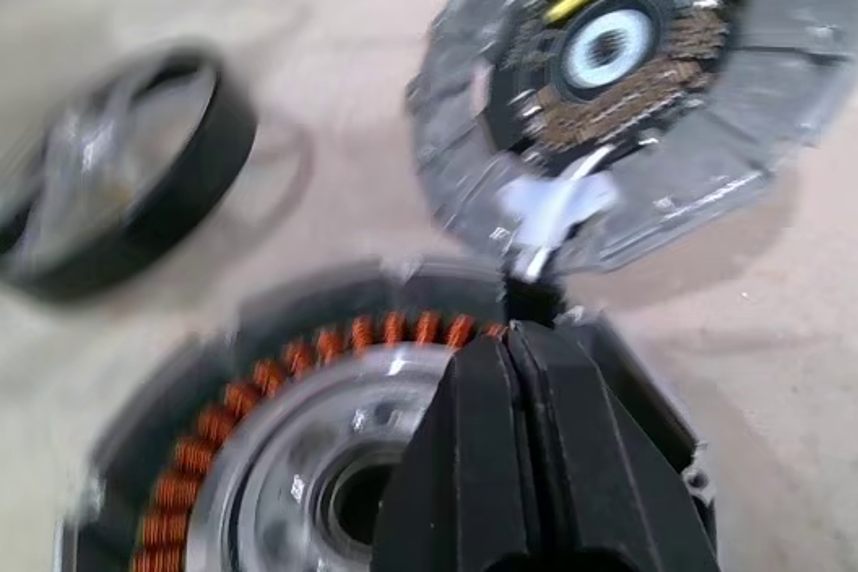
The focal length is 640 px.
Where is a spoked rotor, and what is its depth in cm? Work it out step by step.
Location: (108, 177)
Edge pixels: (8, 286), (225, 69)
Apparent size = sqrt((225 - 8)^2 + (286 - 69)^2) = 307 px
Actual size ≈ 7.4 cm
Depth = focal length * actual size / apparent size = 640 * 7.4 / 307 = 15.4 cm
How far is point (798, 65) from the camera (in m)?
0.094
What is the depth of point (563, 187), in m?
0.115
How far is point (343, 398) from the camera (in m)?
0.112
